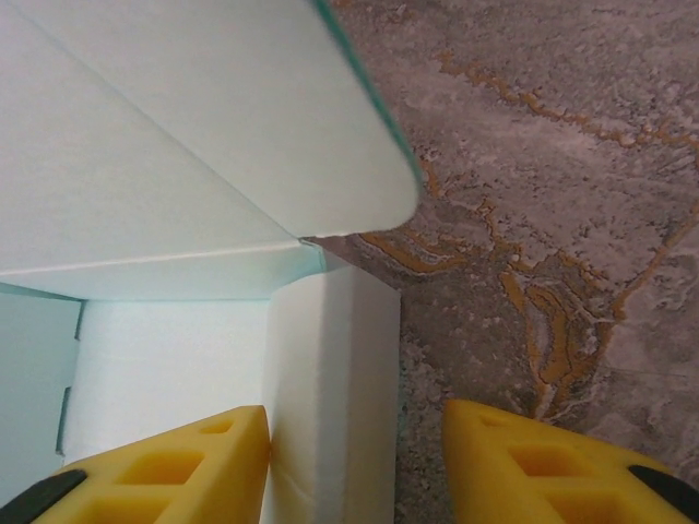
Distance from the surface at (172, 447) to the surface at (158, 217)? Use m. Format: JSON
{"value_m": 0.041}
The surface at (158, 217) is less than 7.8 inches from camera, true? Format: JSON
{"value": true}
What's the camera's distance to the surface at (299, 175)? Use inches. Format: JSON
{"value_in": 2.4}
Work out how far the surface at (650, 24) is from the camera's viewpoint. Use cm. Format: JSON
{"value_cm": 9.6}
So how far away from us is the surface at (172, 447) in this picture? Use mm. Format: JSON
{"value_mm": 72}
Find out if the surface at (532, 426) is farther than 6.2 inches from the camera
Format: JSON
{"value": false}
